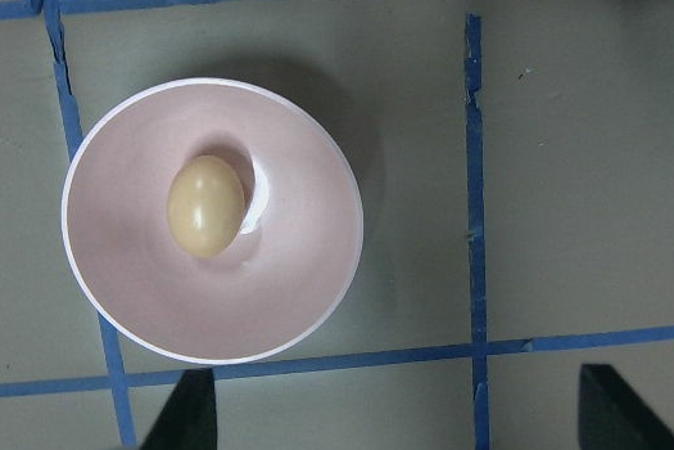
<question>Give me the depth of the egg. Answer in a sentence.</question>
<answer>The camera depth at the egg is 32.4 cm.</answer>
<question>Does the hand have to go higher or lower in its camera image to point at the egg? Answer in a sentence.</question>
<answer>In the camera picture, the vertical way to aim at the egg is up.</answer>
<question>Should the TCP slide left or right to align with the egg? Answer in a sentence.</question>
<answer>To line up with the egg, the gripper must shift left.</answer>
